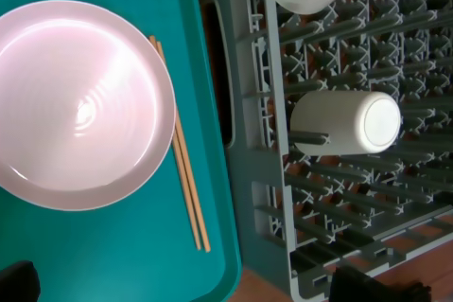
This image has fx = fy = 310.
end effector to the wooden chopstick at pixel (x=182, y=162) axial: 23.7 centimeters
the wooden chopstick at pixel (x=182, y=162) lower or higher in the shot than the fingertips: Higher
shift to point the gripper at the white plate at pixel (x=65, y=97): Left: 11.2 centimeters, then up: 0.6 centimeters
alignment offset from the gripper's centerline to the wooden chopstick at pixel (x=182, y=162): Left: 0.3 centimeters, then down: 7.0 centimeters
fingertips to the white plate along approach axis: 21.6 centimeters
